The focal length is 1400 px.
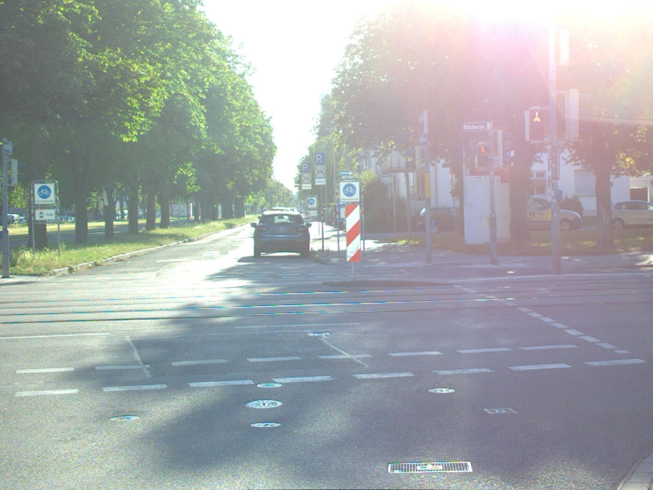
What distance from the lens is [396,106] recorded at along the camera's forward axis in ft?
149

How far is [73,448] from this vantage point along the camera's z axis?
29.9ft

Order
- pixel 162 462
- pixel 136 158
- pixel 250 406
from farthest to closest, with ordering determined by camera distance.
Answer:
pixel 136 158 > pixel 250 406 > pixel 162 462

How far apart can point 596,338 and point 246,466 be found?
7.10 m

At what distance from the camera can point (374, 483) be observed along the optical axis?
785 cm

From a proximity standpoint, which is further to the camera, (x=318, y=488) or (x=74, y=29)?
(x=74, y=29)

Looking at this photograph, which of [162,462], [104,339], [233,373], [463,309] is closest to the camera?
[162,462]

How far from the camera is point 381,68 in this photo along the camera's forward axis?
54737 millimetres

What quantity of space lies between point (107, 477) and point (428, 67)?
37291mm

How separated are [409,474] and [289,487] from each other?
791mm

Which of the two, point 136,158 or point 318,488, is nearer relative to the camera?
point 318,488

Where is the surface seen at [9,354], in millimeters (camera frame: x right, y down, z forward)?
(-3223, 1104, 14268)

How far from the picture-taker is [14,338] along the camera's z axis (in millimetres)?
15739

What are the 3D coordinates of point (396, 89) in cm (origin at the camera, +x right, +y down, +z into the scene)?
(222, -492, 4444)

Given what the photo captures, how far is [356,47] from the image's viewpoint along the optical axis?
56.6 metres

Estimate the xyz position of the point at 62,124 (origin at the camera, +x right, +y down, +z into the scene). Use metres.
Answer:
(-9.46, -4.27, 50.24)

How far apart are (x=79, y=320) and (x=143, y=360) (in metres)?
4.42

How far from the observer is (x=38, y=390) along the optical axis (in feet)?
38.6

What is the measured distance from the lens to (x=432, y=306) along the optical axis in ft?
61.6

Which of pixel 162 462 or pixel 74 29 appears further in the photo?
pixel 74 29

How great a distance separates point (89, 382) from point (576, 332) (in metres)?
5.62

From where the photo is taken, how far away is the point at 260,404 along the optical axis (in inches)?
426

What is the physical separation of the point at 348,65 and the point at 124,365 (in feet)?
147
